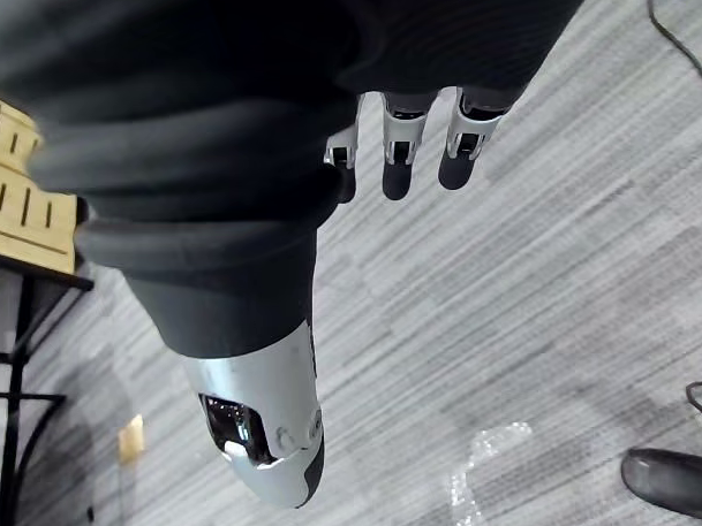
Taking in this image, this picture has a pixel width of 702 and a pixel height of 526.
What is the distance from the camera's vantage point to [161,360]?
1.13 meters

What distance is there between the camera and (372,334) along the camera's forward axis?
761mm

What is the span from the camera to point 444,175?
178 mm

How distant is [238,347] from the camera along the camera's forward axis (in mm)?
68

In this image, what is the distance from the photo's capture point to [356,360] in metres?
0.76

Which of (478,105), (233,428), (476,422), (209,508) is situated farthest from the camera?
(209,508)

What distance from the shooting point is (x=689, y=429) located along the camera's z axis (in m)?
0.47

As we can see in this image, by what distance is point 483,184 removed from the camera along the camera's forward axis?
76.0 centimetres

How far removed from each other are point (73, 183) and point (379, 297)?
0.75 metres

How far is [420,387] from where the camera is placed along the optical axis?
0.67 meters

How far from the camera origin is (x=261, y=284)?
64 millimetres

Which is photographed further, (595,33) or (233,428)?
(595,33)

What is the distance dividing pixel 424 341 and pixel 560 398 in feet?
0.80

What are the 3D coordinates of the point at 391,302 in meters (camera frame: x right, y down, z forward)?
(0.090, 0.087, 0.769)

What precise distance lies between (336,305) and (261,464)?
761 mm

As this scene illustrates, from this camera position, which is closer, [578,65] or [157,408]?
[578,65]

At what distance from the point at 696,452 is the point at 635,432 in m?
0.07

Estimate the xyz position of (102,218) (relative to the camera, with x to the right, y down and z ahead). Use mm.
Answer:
(-44, -8, 61)

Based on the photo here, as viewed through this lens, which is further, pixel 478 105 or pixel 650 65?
pixel 650 65

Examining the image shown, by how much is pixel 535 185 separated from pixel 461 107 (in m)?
0.66

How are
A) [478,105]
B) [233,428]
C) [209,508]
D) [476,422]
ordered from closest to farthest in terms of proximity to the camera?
[233,428] < [478,105] < [476,422] < [209,508]

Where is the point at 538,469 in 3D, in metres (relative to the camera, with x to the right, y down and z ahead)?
(0.295, 0.324, 0.537)

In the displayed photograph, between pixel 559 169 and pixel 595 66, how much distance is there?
0.817 ft
